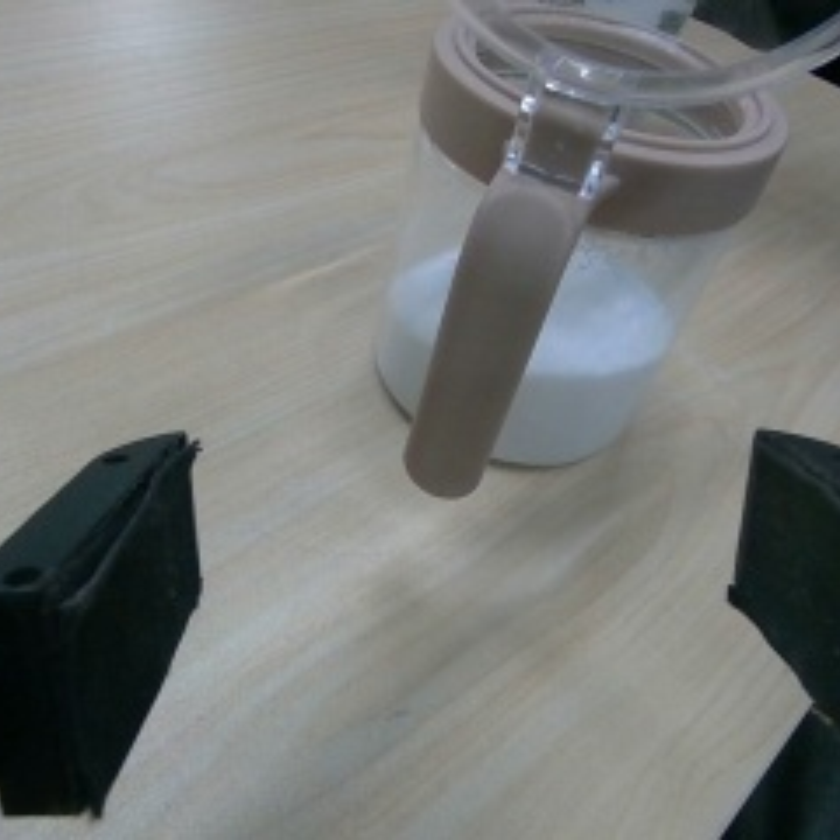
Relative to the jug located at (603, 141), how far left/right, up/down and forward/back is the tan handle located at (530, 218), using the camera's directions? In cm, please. Left 1.2cm, down 1.3cm and forward 0.1cm.
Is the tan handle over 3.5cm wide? No.
